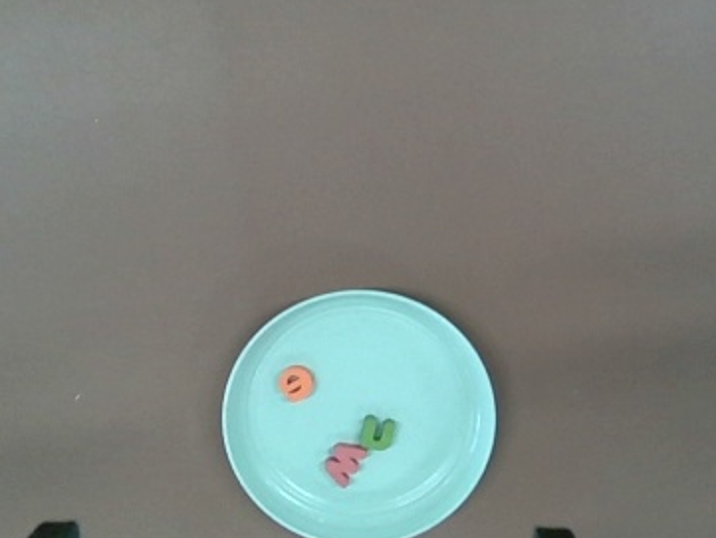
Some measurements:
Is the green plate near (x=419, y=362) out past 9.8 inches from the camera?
yes
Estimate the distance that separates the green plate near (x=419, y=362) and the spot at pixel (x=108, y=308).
~9.2 inches
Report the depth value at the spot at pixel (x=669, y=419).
~22.8 inches
